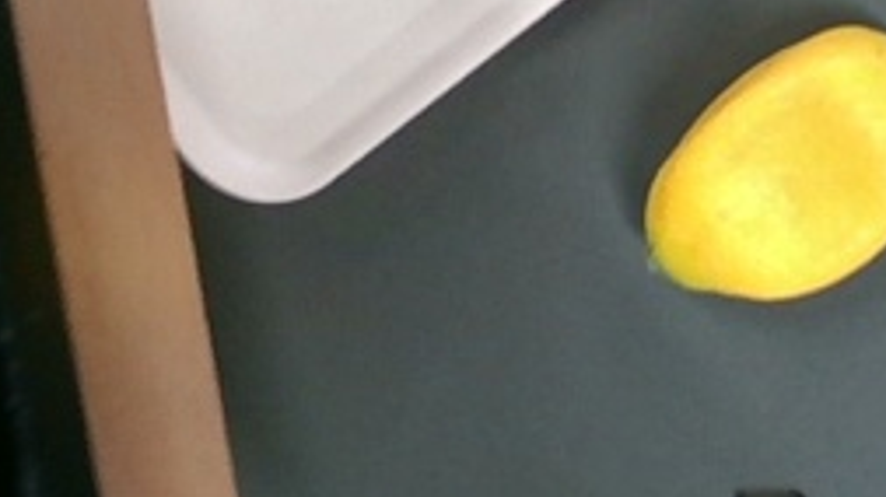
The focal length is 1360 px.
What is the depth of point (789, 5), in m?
0.364
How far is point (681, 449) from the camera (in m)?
0.396
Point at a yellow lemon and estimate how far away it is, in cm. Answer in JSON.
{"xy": [824, 145], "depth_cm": 33.1}
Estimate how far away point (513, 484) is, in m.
0.414
